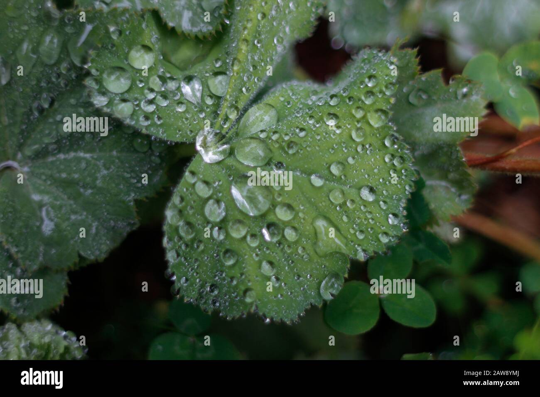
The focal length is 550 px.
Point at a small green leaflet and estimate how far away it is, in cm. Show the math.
Position in the image: (293, 219)
Opposite edges: (189, 299), (394, 79)
Apparent size = sqrt((394 - 189)**2 + (299 - 79)**2) = 301 px
True size ~ 5.0 cm
Depth = focal length * true size / apparent size = 550 * 5.0 / 301 = 9.1 cm
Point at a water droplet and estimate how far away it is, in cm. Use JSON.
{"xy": [251, 197], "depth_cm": 9.2}
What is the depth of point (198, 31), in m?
0.096
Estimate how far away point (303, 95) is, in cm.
9.8
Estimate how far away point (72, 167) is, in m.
0.103
